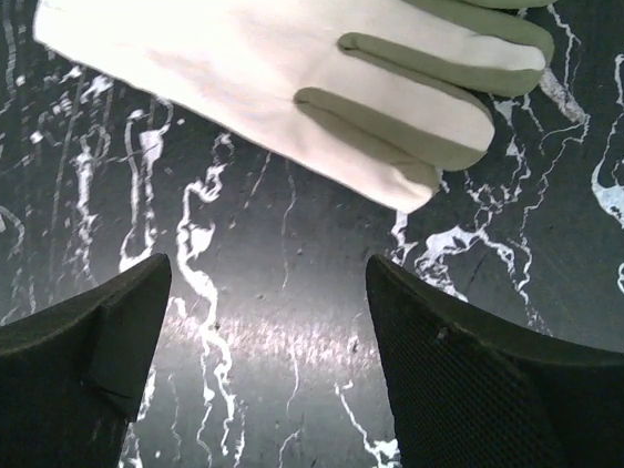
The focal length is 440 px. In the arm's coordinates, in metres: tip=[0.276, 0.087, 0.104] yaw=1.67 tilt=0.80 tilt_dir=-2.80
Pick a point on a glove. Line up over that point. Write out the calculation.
Glove: at (327, 47)
Spot straight below the gripper: (311, 226)
Gap right in the picture ~ 0.008 m
Gap up in the picture ~ 0.093 m
Picture right, in the arm's axes = (cos(yaw), sin(yaw)) = (cos(1.67), sin(1.67)) = (-0.099, 0.995)
Picture up, in the arm's axes = (-sin(yaw), cos(yaw)) = (-0.995, -0.099)
Move = gap right * picture right + gap up * picture up = 0.008 * (-0.099, 0.995) + 0.093 * (-0.995, -0.099) = (-0.093, -0.001) m
New position = tip + move = (0.276, 0.087) + (-0.093, -0.001) = (0.183, 0.086) m
Distance to move = sqrt((-0.093)**2 + (-0.001)**2) = 0.093 m
Lined up to begin with (within 0.02 m)? 0.093 >= 0.02, so no
